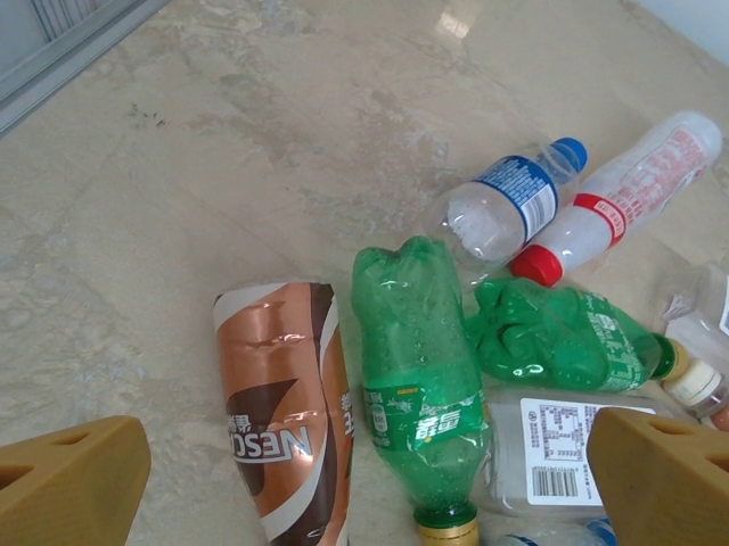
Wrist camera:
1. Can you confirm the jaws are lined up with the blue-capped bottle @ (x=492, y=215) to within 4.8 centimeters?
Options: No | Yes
No
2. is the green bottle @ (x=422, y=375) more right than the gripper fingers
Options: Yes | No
Yes
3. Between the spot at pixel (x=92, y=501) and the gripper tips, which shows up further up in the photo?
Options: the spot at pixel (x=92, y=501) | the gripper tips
the gripper tips
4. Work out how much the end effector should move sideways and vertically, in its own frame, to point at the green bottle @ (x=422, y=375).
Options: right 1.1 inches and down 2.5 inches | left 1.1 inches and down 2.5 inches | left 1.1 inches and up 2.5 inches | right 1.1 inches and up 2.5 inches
right 1.1 inches and down 2.5 inches
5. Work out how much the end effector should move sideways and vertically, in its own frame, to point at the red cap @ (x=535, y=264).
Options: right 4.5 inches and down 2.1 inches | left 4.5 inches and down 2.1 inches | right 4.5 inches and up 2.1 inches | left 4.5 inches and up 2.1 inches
right 4.5 inches and down 2.1 inches
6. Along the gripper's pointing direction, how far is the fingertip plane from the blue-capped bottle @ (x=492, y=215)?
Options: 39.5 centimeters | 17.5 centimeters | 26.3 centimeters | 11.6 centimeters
17.5 centimeters
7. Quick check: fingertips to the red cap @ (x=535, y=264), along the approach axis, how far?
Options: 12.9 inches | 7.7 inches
7.7 inches
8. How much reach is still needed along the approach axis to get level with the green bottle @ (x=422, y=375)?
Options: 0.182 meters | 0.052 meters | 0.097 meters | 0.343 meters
0.097 meters
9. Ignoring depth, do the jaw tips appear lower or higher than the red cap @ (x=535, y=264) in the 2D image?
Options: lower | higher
lower
